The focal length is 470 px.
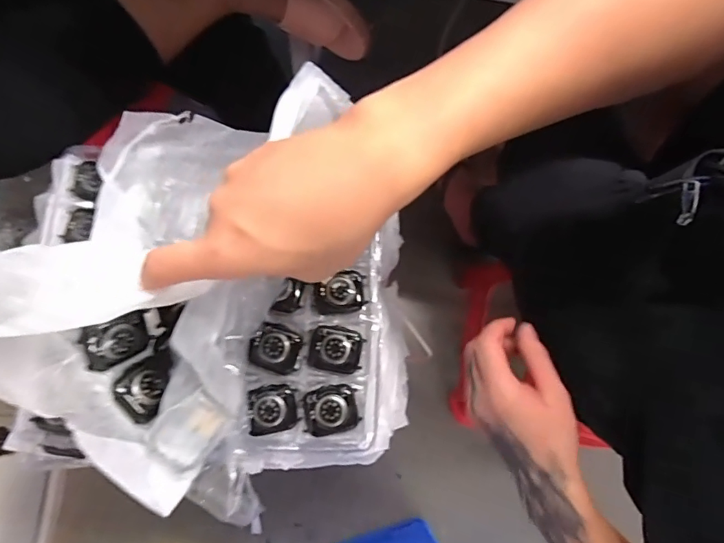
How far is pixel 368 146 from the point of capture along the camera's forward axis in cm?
21.7

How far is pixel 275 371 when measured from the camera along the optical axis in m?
0.398

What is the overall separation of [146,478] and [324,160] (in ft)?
0.803

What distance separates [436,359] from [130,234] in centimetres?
76.7

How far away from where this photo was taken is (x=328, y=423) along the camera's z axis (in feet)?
1.250

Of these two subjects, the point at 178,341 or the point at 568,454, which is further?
the point at 568,454

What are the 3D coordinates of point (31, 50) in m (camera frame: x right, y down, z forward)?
(-0.367, -0.245, 0.526)

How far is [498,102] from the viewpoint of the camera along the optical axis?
218mm

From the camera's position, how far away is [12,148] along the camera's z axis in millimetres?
544

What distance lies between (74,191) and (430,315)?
0.749 meters

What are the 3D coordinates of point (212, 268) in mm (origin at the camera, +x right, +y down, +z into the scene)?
(-76, -2, 240)

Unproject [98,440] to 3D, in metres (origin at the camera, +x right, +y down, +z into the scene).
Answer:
(-0.172, 0.111, 0.310)

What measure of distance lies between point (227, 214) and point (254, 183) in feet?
0.067

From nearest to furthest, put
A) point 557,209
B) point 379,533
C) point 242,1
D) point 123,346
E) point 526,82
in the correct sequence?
point 526,82, point 123,346, point 557,209, point 242,1, point 379,533

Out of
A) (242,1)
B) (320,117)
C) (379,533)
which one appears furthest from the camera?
(379,533)

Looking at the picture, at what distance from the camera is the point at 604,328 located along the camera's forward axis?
0.444 m

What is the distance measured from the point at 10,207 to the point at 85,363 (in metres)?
0.932

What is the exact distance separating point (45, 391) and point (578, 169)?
0.542 metres

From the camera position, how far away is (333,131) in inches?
8.82

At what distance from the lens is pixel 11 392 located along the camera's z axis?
0.941ft

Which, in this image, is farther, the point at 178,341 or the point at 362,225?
the point at 178,341

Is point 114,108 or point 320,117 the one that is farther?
point 114,108

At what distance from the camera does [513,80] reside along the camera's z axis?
21.7 cm
